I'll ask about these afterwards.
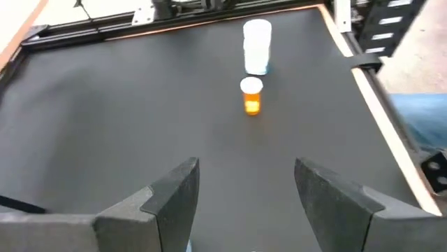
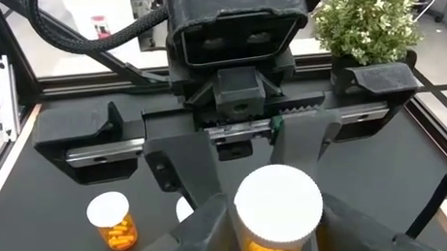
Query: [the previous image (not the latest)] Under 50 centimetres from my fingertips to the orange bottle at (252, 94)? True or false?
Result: True
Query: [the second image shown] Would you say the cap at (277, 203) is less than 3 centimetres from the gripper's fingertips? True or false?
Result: True
